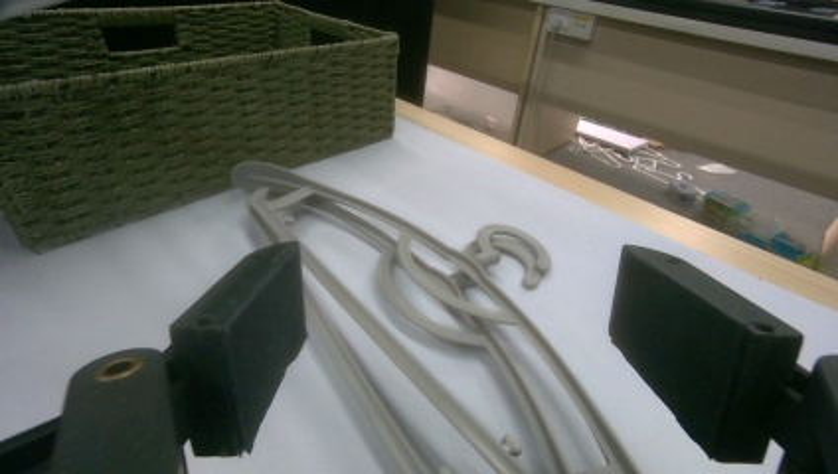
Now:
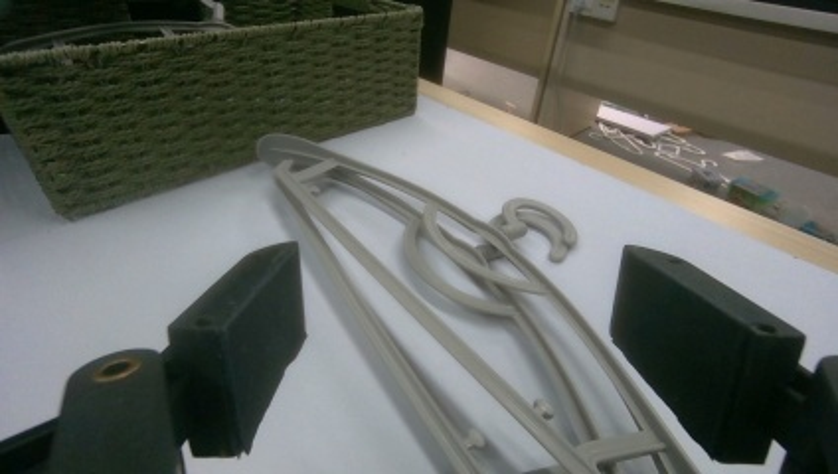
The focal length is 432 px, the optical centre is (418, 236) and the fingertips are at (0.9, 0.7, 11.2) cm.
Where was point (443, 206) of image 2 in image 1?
[417, 234]
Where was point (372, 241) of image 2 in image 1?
[346, 271]
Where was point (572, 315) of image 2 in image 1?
[542, 345]
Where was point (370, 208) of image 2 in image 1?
[346, 235]
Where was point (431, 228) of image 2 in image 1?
[405, 256]
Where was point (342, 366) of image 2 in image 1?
[315, 402]
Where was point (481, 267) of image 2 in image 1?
[453, 297]
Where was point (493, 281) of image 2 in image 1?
[465, 311]
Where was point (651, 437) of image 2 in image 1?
[618, 470]
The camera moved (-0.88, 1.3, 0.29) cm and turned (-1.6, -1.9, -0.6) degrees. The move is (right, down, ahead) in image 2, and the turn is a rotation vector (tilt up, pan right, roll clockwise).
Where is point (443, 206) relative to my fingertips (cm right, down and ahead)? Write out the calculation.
Match in image 1: (417, 234)
Lens distortion: small
Without the rotation = (417, 234) rotated by (1.6, 1.9, 0.6) degrees = (431, 222)
Shift in y = 222 - 206 = 16 px
Pixels from centre = 222 - 236 = -14 px
Depth = (focal length × move down - pixels from centre × move ahead) / shift = (432 × 1.3 - (-14) × 0.29) / 16 = (561.6 - (-4.06)) / 16 = 565.66 / 16 = 35.4 cm
Right of the camera = (x - centre x) × depth / focal length = (443 - 418) × 35.4 / 432 = 2.0 cm
Down from the camera = (y - centre y) × depth / focal length = (206 - 236) × 35.4 / 432 = -2.5 cm
From the fingertips = (right, down, depth) - fingertips = (2.0, -2.5, 35.4) - (0.9, 0.7, 11.2) = (1.1, -3.2, 24.2) cm
Would the fingertips close on that exact spot? no
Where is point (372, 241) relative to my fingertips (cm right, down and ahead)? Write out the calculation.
Match in image 1: (346, 271)
Lens distortion: small
Without the rotation = (346, 271) rotated by (1.6, 1.9, 0.6) degrees = (360, 258)
Shift in y = 258 - 241 = 17 px
Pixels from centre = 258 - 236 = 22 px
Depth = (focal length × move down - pixels from centre × move ahead) / shift = (432 × 1.3 - 22 × 0.29) / 17 = (561.6 - 6.38) / 17 = 555.22 / 17 = 32.7 cm
Right of the camera = (x - centre x) × depth / focal length = (372 - 418) × 32.7 / 432 = -3.5 cm
Down from the camera = (y - centre y) × depth / focal length = (241 - 236) × 32.7 / 432 = 0.4 cm
From the fingertips = (right, down, depth) - fingertips = (-3.5, 0.4, 32.7) - (0.9, 0.7, 11.2) = (-4.4, -0.3, 21.5) cm
Would the fingertips close on that exact spot? no
